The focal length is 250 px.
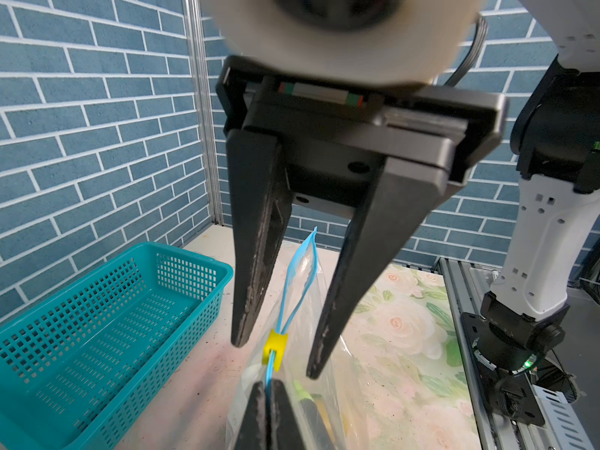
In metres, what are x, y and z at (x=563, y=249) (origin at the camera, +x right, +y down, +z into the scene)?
(0.289, 0.027, 0.324)

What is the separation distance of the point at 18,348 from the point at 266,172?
52.1 centimetres

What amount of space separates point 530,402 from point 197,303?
590 mm

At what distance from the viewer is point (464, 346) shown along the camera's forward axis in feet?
1.656

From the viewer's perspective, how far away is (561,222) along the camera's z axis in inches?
12.42

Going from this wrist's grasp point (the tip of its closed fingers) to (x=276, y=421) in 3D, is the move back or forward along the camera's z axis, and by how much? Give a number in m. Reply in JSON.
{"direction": "back", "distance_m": 0.021}

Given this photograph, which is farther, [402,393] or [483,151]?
[402,393]

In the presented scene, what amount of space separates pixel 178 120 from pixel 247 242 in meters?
0.718

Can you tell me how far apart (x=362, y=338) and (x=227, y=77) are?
1.655 ft

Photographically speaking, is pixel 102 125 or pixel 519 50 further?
pixel 519 50

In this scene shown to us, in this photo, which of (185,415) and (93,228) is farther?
(93,228)

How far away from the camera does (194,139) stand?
29.57 inches

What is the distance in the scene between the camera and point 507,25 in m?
0.561

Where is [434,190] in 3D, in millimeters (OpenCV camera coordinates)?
(41, -10, 86)

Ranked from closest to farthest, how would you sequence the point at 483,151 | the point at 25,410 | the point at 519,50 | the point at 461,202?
the point at 483,151, the point at 25,410, the point at 519,50, the point at 461,202

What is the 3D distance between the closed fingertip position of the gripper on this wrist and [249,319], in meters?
0.026

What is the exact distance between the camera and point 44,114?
1.255ft

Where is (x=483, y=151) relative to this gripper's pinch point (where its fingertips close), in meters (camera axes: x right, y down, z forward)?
(0.072, -0.080, 0.004)

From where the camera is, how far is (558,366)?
471 millimetres

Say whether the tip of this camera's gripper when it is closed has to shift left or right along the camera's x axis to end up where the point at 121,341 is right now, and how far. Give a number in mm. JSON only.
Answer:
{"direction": "left", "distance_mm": 331}

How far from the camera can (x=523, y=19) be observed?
55.5 cm

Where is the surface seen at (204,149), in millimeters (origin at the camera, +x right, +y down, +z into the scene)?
(-313, -227, 800)

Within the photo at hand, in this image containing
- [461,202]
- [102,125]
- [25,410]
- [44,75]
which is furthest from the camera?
[461,202]

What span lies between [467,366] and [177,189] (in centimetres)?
76.8

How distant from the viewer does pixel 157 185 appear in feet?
2.077

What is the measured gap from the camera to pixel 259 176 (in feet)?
0.311

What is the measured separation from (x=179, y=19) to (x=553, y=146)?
777 mm
